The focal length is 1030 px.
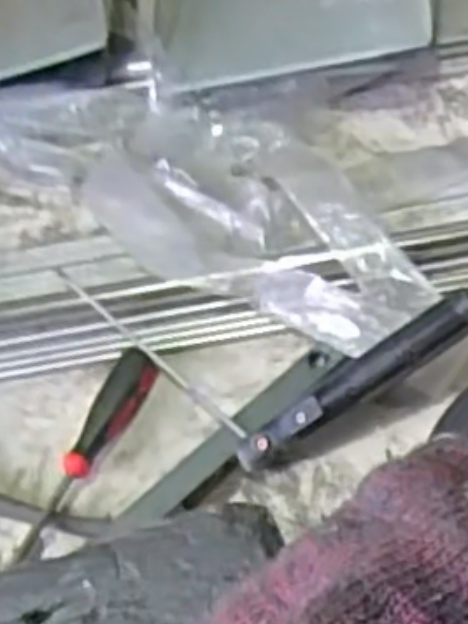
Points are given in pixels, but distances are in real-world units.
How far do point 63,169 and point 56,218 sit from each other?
0.164 feet

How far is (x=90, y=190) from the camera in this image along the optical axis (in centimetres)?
91.2

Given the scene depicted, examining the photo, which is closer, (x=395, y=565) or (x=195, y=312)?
(x=395, y=565)

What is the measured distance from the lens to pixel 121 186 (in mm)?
897

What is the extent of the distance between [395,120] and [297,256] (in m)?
0.182

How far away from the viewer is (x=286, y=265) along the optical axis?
81.4 cm

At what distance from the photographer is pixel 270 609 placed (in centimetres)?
27.5

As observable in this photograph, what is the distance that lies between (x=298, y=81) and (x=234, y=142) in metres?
0.079

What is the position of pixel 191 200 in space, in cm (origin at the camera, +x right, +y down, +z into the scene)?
(-3.3, -9.2, 86.7)

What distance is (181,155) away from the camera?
2.927ft

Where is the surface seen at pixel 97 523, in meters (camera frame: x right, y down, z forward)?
(-0.097, 0.152, 0.748)

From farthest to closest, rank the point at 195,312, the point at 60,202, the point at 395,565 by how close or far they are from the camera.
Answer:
the point at 60,202 → the point at 195,312 → the point at 395,565

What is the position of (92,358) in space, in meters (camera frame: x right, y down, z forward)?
(-0.110, 0.037, 0.827)

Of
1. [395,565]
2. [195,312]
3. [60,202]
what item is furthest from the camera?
[60,202]

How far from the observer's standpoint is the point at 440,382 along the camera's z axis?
2.490 feet

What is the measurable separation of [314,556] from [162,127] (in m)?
0.690

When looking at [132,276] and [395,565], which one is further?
[132,276]

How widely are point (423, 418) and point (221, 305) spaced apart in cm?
18.2

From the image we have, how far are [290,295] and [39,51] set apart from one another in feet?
1.026

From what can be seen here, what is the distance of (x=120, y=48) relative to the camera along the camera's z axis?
0.962 metres

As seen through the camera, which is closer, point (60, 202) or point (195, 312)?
point (195, 312)

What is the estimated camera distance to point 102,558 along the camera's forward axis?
0.318 meters

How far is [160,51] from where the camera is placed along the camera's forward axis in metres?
0.920
